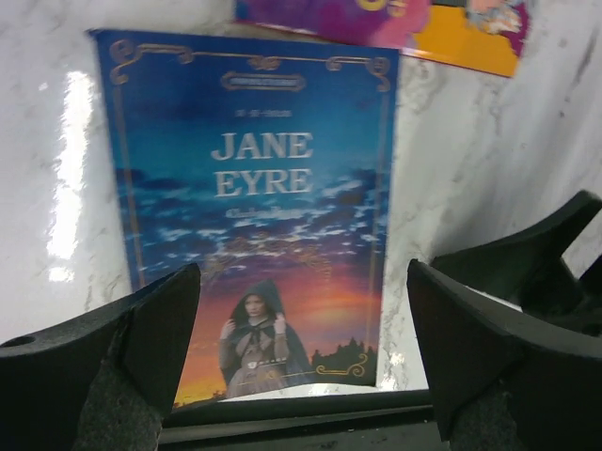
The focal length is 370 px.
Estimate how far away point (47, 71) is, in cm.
16.9
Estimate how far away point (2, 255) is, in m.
0.186
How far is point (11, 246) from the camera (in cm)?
18.6
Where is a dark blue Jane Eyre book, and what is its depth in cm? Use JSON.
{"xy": [251, 145], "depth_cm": 18.7}
